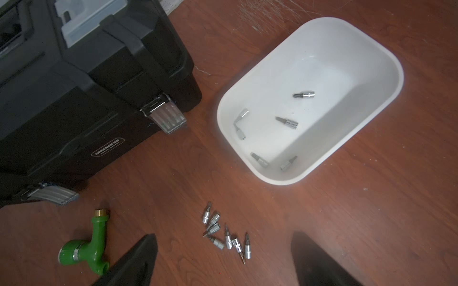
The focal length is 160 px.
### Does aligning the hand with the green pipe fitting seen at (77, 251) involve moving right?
No.

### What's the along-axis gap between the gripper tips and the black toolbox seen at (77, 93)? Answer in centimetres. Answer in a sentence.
For the fingertips to be even with the black toolbox seen at (77, 93), the arm must advance 13.1 centimetres.

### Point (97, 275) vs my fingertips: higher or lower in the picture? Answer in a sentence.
In the picture, point (97, 275) appears lower than the fingertips.

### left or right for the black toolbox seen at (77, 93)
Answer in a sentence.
In the photo, the black toolbox seen at (77, 93) is found to the left of the gripper.

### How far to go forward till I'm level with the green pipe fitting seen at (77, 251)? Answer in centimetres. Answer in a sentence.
The axial distance from the jaws to the green pipe fitting seen at (77, 251) is 11.8 centimetres.

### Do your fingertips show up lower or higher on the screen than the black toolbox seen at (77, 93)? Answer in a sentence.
The fingertips are lower in the frame.

